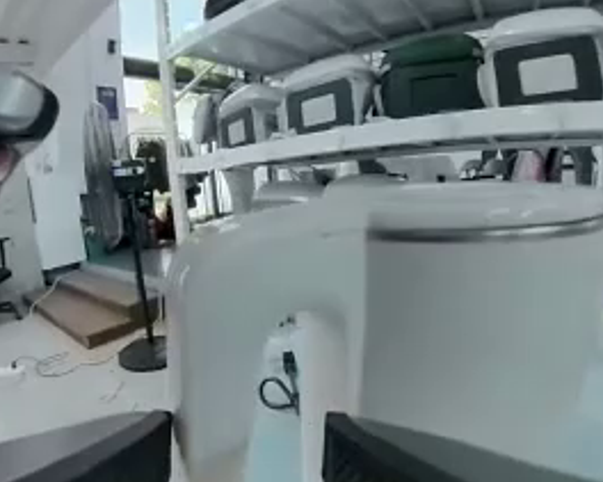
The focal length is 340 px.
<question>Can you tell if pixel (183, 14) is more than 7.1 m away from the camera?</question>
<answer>no</answer>
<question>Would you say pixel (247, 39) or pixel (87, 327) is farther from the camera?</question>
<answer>pixel (87, 327)</answer>
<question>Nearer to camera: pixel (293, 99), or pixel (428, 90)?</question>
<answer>pixel (428, 90)</answer>
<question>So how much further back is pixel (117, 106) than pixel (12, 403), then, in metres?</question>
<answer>around 2.75 m</answer>
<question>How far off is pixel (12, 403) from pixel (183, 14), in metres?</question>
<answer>around 5.61 m</answer>
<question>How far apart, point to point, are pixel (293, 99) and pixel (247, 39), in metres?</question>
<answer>around 0.32 m</answer>
